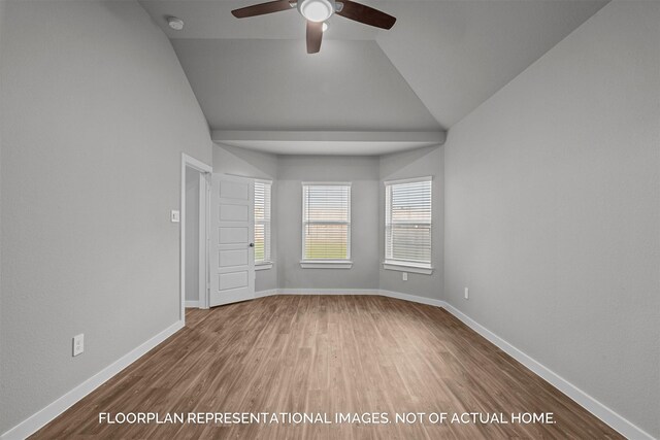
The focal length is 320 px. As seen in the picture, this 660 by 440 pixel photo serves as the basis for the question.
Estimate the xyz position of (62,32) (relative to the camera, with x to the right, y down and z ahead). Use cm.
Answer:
(-179, -126, 214)

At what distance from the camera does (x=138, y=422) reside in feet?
6.63

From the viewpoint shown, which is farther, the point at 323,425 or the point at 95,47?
the point at 95,47

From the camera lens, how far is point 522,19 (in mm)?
2564

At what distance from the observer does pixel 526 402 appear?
2260 millimetres

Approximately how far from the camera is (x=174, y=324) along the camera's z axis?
367 centimetres

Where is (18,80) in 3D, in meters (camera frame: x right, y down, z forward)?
(-1.78, -0.79, 1.82)

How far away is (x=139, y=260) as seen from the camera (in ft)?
9.84

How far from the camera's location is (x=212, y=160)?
15.7 ft

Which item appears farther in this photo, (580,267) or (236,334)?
(236,334)

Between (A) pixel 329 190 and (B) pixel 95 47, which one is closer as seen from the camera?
(B) pixel 95 47

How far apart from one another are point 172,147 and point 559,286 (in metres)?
3.95

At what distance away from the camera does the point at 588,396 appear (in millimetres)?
2197

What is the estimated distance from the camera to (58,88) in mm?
2100

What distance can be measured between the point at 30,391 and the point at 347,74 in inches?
159

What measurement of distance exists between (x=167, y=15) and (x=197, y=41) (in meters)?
0.43

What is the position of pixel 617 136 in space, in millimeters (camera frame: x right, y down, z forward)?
(1814, -527, 2020)

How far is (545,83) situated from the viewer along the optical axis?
2.66 metres

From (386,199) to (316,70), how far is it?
96.8 inches

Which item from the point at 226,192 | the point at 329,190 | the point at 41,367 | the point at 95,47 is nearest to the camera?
the point at 41,367

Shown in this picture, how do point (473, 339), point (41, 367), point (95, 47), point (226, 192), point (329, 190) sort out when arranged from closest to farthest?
point (41, 367)
point (95, 47)
point (473, 339)
point (226, 192)
point (329, 190)

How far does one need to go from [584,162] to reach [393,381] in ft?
7.09

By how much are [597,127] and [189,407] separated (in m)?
3.36
